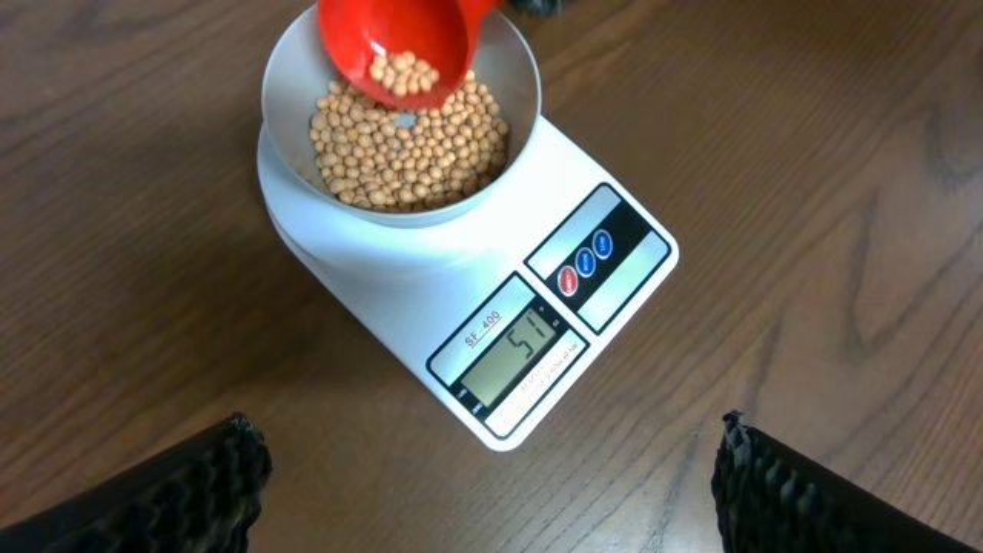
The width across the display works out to 1.9 cm.
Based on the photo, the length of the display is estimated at 5.1 cm.
